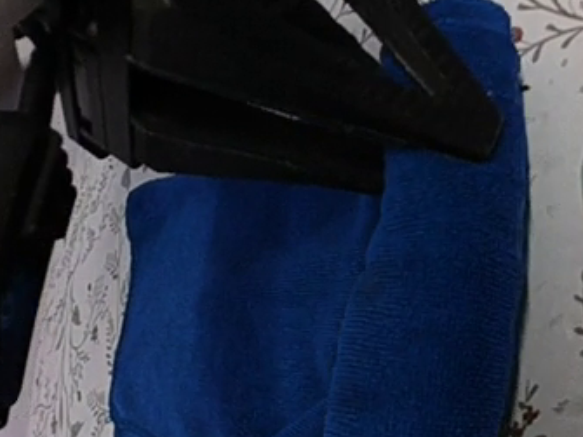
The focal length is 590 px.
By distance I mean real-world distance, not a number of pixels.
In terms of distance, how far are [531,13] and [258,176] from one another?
0.095 metres

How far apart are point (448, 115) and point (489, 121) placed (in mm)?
11

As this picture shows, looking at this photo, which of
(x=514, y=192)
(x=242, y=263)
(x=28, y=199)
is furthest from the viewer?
(x=242, y=263)

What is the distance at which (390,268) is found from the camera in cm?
12.0

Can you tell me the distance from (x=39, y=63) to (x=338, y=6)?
0.497 feet

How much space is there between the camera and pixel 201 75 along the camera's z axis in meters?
0.115

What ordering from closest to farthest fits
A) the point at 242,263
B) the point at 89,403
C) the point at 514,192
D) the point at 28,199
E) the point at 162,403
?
the point at 28,199, the point at 514,192, the point at 242,263, the point at 162,403, the point at 89,403

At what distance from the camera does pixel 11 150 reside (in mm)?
93

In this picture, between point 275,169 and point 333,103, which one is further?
point 275,169

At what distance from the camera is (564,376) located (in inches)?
4.76

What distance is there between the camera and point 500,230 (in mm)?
120

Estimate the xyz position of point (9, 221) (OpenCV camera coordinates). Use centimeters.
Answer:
(-4.7, 0.1, 9.2)

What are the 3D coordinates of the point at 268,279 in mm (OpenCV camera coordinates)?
(-8, 22, 218)

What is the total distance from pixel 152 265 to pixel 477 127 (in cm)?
22.5

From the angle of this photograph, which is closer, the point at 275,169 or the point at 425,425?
the point at 425,425

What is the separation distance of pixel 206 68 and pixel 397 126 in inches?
1.61

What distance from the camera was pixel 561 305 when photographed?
5.01 inches

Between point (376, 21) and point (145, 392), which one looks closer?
point (376, 21)

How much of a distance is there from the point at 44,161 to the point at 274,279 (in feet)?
0.405

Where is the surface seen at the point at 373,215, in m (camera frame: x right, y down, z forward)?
(0.025, -0.001, 0.180)

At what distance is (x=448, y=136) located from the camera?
0.397ft

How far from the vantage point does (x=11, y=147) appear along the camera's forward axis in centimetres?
9.3

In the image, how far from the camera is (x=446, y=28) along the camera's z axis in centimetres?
14.6
